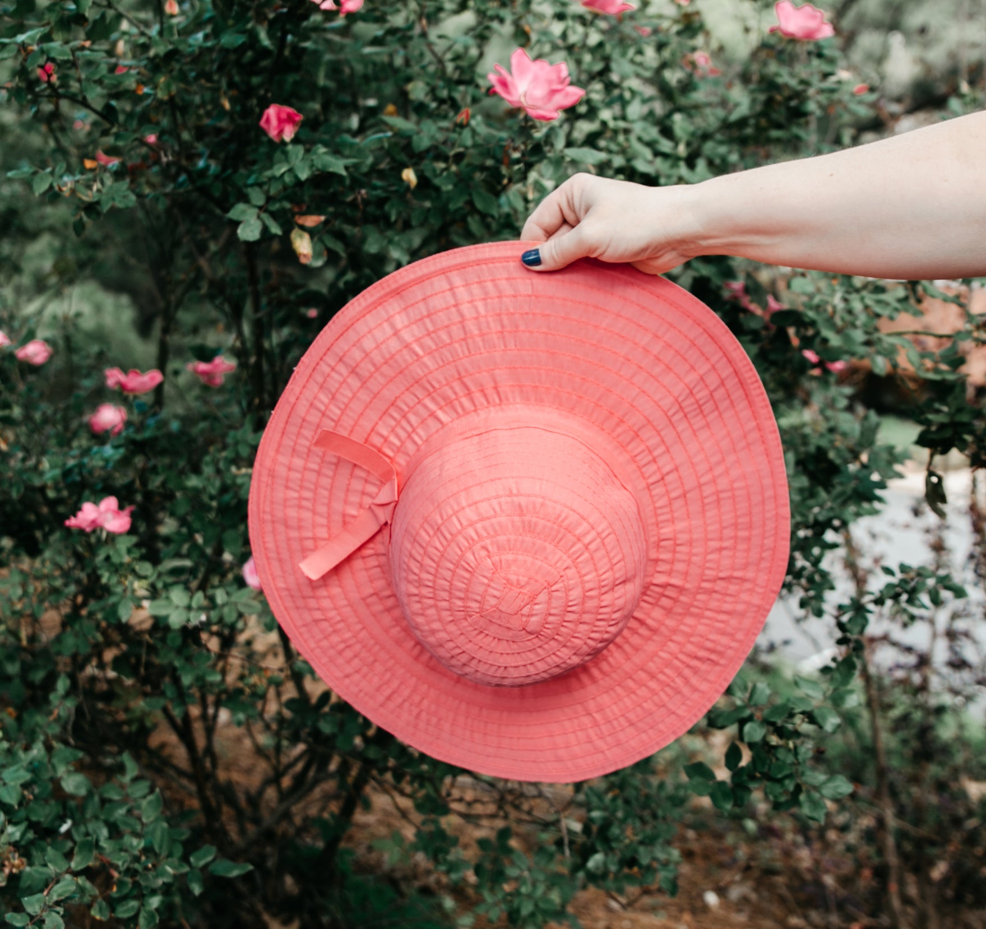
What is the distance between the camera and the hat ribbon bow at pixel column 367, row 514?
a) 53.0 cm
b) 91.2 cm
b) 91.2 cm

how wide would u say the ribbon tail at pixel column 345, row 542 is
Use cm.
1.8 cm

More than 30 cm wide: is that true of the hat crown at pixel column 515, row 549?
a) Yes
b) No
b) No

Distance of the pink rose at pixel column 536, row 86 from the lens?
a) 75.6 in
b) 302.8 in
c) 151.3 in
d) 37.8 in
d) 37.8 in

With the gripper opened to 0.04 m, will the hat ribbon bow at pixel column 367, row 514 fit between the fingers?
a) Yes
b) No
b) No

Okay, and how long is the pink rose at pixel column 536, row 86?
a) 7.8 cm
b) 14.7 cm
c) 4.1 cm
a) 7.8 cm

